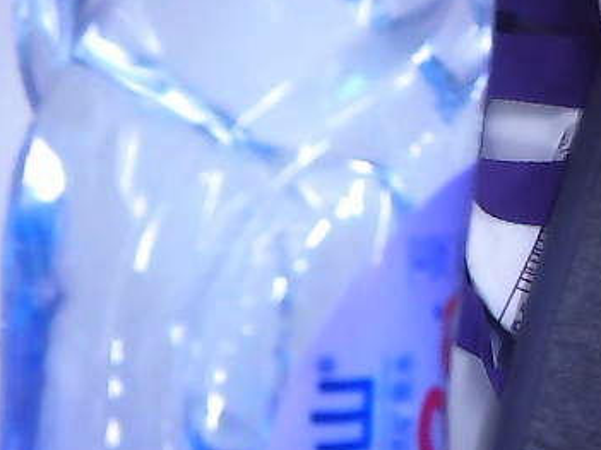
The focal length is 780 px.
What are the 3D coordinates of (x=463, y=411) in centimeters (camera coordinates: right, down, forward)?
(8.3, 9.5, 40.1)

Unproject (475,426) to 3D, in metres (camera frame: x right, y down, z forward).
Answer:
(0.089, 0.103, 0.400)

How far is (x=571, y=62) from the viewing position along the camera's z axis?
34.7 cm

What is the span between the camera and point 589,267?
343mm

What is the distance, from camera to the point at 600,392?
0.35 m

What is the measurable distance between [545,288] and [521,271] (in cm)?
3.2

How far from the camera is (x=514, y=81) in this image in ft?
1.18

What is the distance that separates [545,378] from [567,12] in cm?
16.6

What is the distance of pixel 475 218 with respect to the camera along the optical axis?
0.39 m

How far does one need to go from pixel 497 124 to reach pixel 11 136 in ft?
0.78

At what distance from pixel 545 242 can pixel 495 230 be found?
0.115 ft

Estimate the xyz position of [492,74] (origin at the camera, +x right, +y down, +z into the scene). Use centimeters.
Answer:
(8.9, -7.0, 35.9)

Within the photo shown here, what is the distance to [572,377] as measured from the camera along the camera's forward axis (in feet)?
1.13

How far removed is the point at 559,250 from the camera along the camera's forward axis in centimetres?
34.3

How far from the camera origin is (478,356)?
0.40 m

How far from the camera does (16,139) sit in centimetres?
38.7
